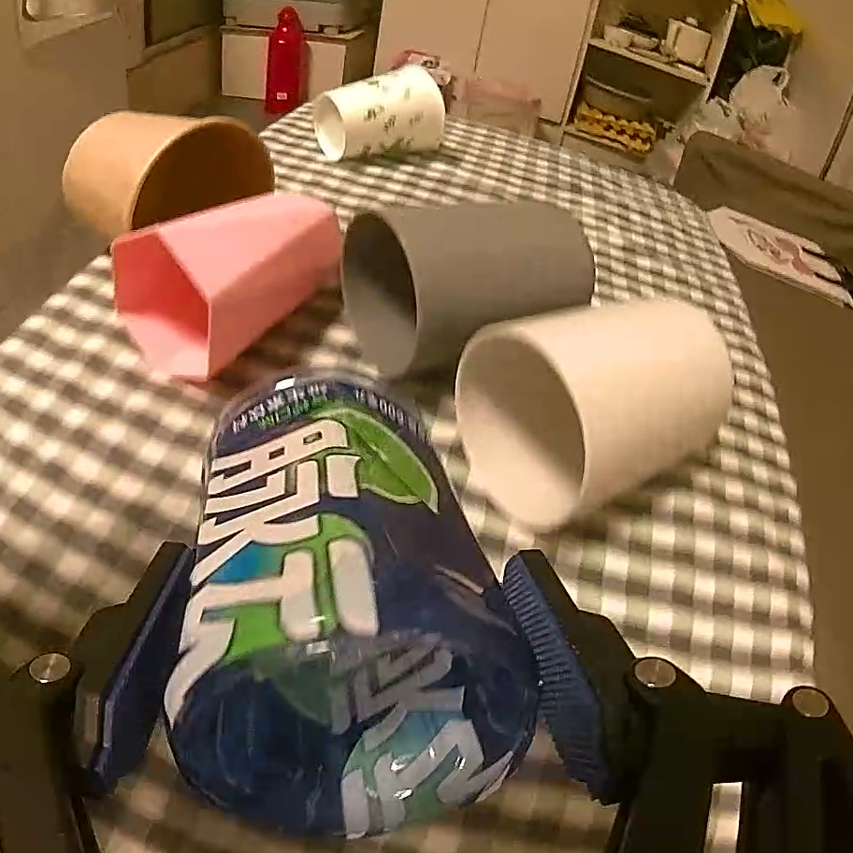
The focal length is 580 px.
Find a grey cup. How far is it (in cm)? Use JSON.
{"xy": [428, 276], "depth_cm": 20.5}
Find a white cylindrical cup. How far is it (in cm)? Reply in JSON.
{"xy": [579, 403], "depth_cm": 16.0}
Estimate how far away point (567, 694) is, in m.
0.076
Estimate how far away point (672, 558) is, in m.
0.197
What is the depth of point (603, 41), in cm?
156.4
